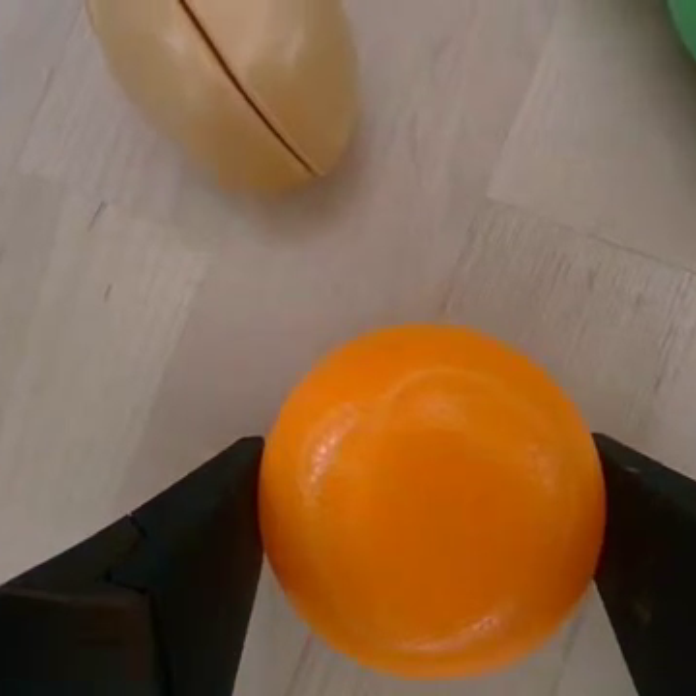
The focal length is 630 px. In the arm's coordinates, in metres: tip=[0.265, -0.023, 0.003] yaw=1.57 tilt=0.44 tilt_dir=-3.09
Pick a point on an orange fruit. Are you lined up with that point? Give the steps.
Orange fruit: pixel (434, 484)
Going straight down, the gripper lands at: (405, 463)
Gap right in the picture ~ 0.002 m
Gap up in the picture ~ 0.000 m
Picture right, in the arm's axes = (cos(yaw), sin(yaw)) = (cos(1.57), sin(1.57)) = (0.001, 1.000)
Picture up, in the arm's axes = (-sin(yaw), cos(yaw)) = (-1.000, 0.001)
Move = gap right * picture right + gap up * picture up = 0.002 * (0.001, 1.000) + 0.000 * (-1.000, 0.001) = (0.000, 0.002) m
Target = tip + move = (0.265, -0.023) + (0.000, 0.002) = (0.265, -0.021) m
Length of the move = sqrt(0.000**2 + 0.002**2) = 0.002 m
Lined up (within 0.02 m)? 0.002 < 0.02, so yes
